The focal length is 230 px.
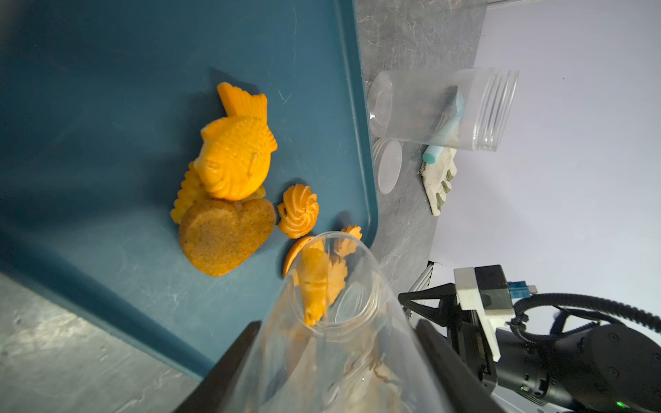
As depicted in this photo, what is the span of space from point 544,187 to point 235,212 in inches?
29.76

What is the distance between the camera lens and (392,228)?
1.281 feet

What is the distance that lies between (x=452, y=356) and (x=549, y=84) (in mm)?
742

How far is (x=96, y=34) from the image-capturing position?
0.084 m

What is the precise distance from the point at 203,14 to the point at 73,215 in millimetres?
98

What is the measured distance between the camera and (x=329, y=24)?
170 millimetres

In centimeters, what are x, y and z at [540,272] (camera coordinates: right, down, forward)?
(56.6, 17.5, 63.1)

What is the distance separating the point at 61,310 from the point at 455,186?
788 millimetres

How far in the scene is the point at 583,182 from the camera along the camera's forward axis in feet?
1.802

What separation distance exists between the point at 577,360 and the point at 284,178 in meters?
0.286

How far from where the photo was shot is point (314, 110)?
17.8cm

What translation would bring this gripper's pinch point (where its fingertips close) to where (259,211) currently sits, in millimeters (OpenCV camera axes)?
(-41, -46, 32)

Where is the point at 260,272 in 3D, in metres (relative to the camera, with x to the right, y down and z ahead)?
(-0.054, 0.048, 0.174)

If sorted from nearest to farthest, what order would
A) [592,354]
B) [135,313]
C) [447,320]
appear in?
[135,313], [592,354], [447,320]

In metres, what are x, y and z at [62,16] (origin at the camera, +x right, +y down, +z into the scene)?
(-0.091, -0.059, 0.078)

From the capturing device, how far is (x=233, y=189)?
0.114m

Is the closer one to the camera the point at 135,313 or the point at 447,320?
the point at 135,313

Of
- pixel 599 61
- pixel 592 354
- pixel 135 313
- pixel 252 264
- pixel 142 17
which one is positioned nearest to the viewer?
pixel 142 17

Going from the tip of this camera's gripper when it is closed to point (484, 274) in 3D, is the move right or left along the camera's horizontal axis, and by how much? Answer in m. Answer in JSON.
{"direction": "right", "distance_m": 0.139}

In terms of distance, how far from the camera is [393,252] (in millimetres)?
425

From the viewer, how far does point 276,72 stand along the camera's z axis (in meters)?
0.145

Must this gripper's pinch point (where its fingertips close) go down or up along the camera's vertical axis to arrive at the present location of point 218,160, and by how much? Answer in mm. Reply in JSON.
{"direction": "up", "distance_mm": 69}

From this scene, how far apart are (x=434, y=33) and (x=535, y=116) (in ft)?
1.417

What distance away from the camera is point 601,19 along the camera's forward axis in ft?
1.596

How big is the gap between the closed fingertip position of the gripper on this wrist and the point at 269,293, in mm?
106

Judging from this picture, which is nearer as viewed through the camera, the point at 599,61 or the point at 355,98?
the point at 355,98

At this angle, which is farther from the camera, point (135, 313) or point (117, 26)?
point (135, 313)
